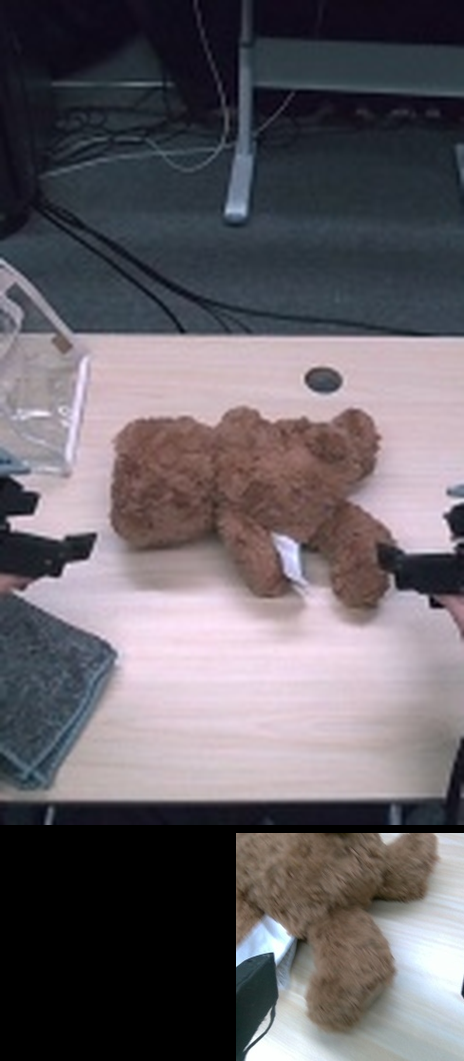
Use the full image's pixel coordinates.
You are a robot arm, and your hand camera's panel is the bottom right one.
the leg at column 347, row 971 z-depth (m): 0.16
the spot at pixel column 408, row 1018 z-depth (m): 0.19
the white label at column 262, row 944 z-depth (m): 0.19
